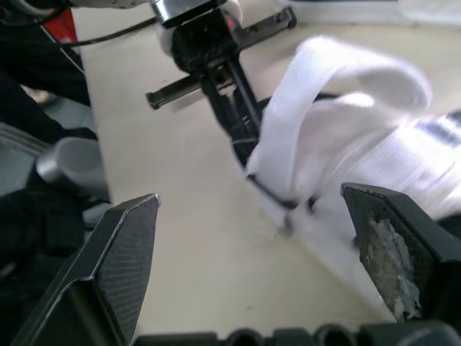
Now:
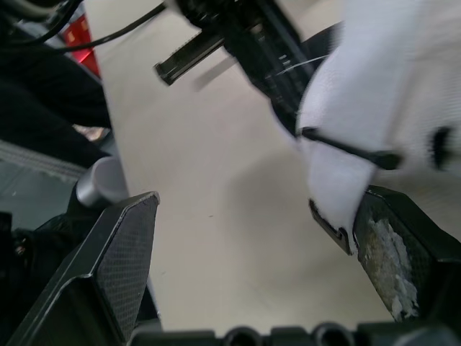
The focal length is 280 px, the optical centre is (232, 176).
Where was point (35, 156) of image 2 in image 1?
out of view
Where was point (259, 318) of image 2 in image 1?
[203, 287]
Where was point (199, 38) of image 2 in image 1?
[184, 81]
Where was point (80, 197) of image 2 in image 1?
[41, 174]
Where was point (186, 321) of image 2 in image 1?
[151, 288]
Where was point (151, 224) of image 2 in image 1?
on the gripper
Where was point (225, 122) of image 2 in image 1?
[193, 144]
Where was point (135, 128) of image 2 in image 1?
[115, 131]
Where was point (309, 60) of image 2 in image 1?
[258, 127]
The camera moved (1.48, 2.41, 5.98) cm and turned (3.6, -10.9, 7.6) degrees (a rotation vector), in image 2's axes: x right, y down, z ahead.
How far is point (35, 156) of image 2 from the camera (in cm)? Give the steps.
Same point in image 1: out of view, so can't triangulate
Estimated depth ~ 72.7 cm
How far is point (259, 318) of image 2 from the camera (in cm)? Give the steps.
Same point in image 1: (203, 287)
Lens distortion: small
With the camera's turn undone = (203, 287) rotated by (-3.6, 10.9, -7.6) degrees = (273, 308)
Parallax in x = 273 - 259 = 14 px
Pixels from centre = 273 - 232 = 41 px
Depth = (focal length * move right - pixels from centre * move ahead) / parallax = (280 * 1.48 - 41 * 5.98) / 14 = (414.4 - 245.18) / 14 = 169.22 / 14 = 12.1 cm
